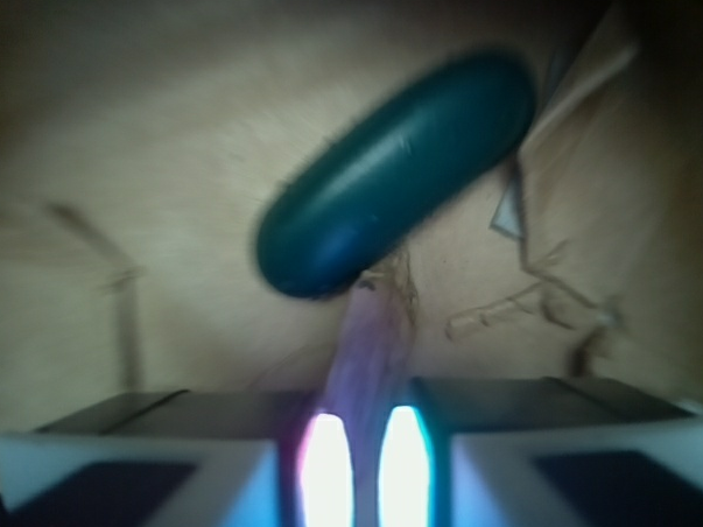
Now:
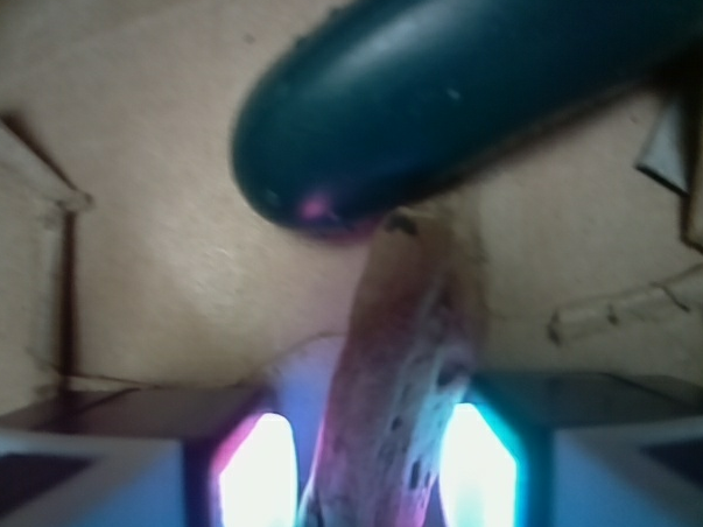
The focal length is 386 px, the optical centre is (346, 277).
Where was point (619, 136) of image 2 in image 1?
[480, 208]
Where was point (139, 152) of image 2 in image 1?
[171, 236]
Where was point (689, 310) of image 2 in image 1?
[532, 313]
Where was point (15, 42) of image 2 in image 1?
[62, 156]
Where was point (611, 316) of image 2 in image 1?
[483, 320]
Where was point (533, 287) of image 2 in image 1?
[432, 305]
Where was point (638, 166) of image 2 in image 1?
[491, 225]
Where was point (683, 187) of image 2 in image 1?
[521, 236]
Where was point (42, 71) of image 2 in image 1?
[89, 180]
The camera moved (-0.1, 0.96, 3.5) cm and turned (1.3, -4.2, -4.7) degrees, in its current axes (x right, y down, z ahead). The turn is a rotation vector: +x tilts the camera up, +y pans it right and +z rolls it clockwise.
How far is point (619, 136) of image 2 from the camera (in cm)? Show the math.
Same point in image 1: (480, 208)
Lens distortion: too large to triangulate
Depth ~ 5.5 cm
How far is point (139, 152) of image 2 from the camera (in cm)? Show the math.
Same point in image 1: (171, 236)
Lens distortion: small
With the camera's turn undone = (171, 236) rotated by (-1.3, 4.2, 4.7) degrees = (208, 233)
Shift in y = 233 - 152 = 81 px
Pixels from centre = 233 - 277 = -44 px
Depth = (focal length * move down - pixels from centre * move ahead) / shift = (386 * 0.96 - (-44) * 3.5) / 81 = (370.56 - (-154)) / 81 = 524.56 / 81 = 6.5 cm
